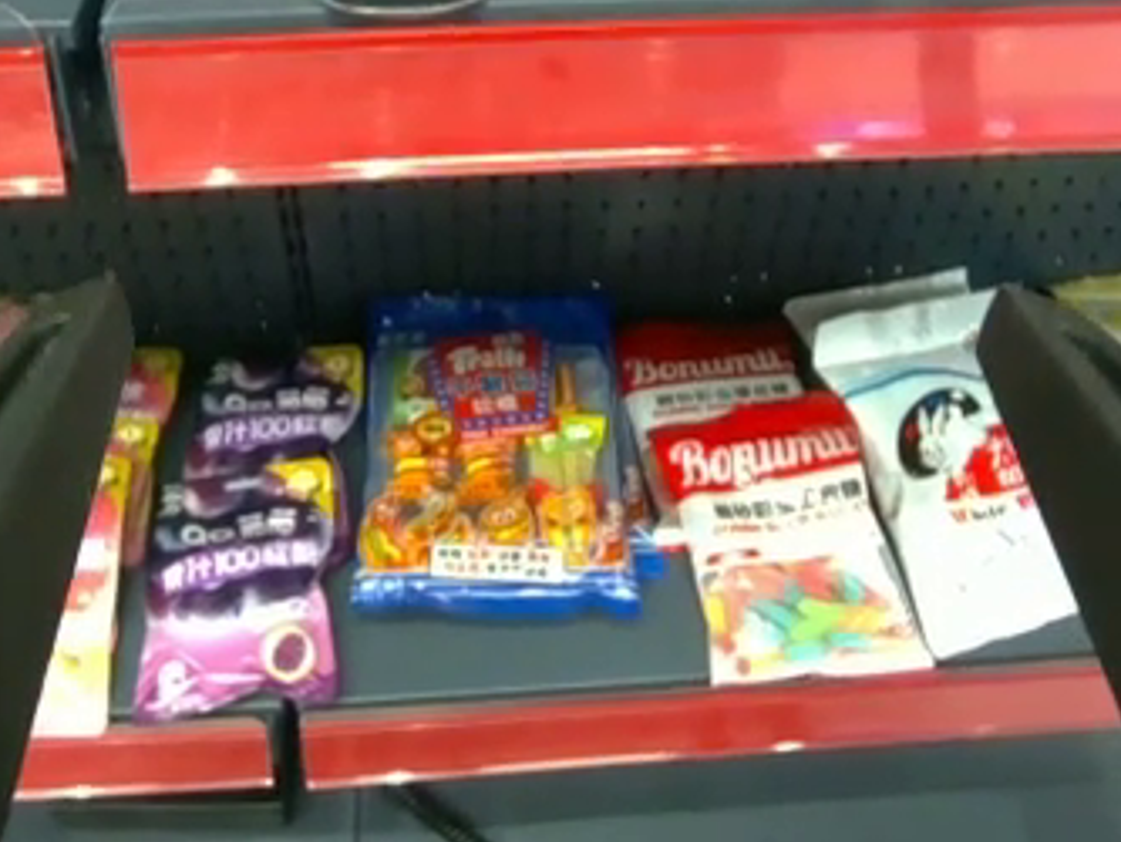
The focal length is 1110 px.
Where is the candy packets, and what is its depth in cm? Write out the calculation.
Location: (483, 449)
Endpoints: (368, 456), (617, 461)
Apparent size = √((617 − 368)² + (461 − 456)²) = 249 px
Real size ≈ 15.2 cm
Depth = focal length × real size ÷ apparent size = 1110 × 15.2 ÷ 249 = 67.8 cm
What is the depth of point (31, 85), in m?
0.30
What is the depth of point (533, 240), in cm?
75.0
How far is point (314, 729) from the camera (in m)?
0.60
